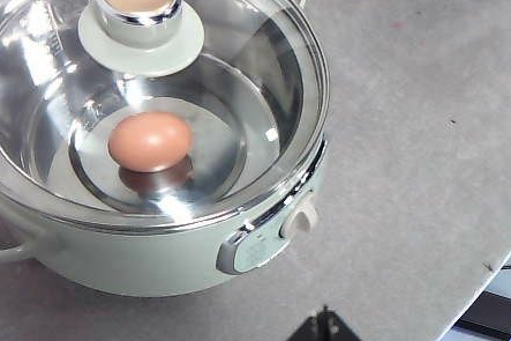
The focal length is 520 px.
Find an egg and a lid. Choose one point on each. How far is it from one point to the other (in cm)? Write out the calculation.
Egg: pixel (149, 141), depth ≈ 39.6 cm
Lid: pixel (77, 79), depth ≈ 39.9 cm
Offset across the image ≈ 7.3 cm
Depth offset = 39.9 - 39.6 = 0.3 cm
Distance = sqrt(offset across the image^2 + depth offset^2) = sqrt(7.3^2 + 0.3^2) = 7.3 cm
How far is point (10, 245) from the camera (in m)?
0.413
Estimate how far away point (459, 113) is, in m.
0.559
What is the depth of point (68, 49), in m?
0.378
